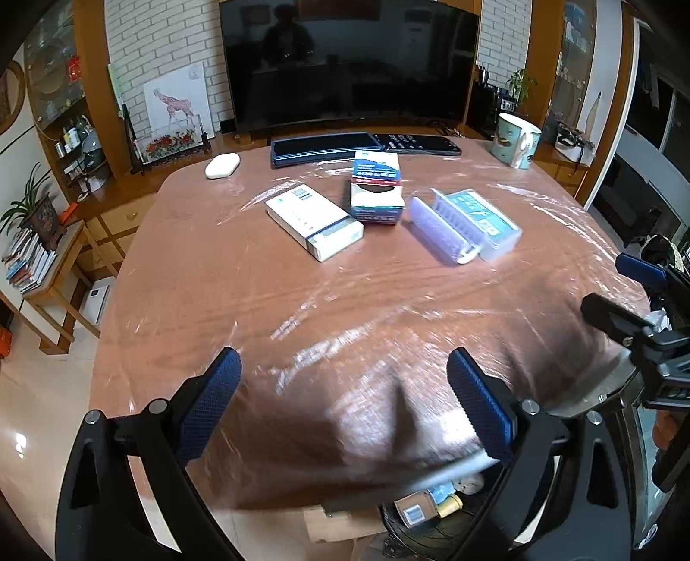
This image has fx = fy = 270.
- Along the viewing direction, how far away is the spot at x=145, y=126, in centimetres? Leave out the unit.
= 104.1
- The spot at x=126, y=230 or the spot at x=171, y=190, which one's closer?
= spot at x=171, y=190
- How far is the spot at x=126, y=230 from the spot at x=171, y=190, in centimetres? Leave out the unit.
= 120.5
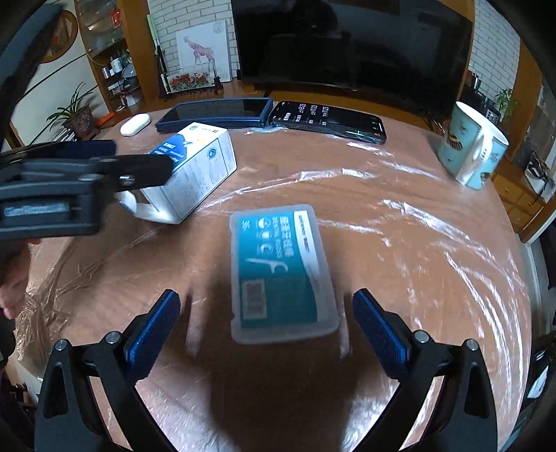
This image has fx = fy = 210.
- Along the viewing direction, how far away is the spot at x=417, y=299, in centimetres? Leave out the unit.
= 11.6
- The spot at x=333, y=221 or the spot at x=179, y=79, which one's closer?
= spot at x=333, y=221
- How far is the spot at x=290, y=220 from the spot at x=417, y=299, in centimetres? Leave out the unit.
= 10.4
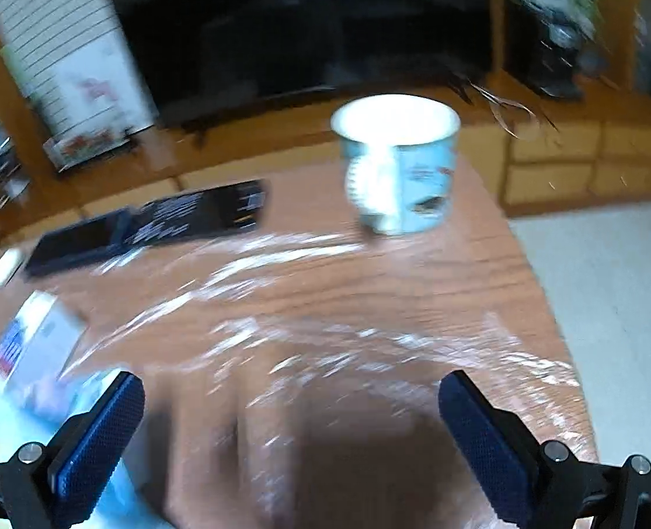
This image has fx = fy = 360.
- Along the viewing direction, how far away is the spot at x=348, y=1, in centimetres? Leave out the unit.
= 87.9
- The spot at x=285, y=292 or the spot at x=303, y=115, which one's closer?
= spot at x=285, y=292
- How far is the spot at x=485, y=379 from the spot at x=126, y=205, in centimetres? Leave out the unit.
= 123.7
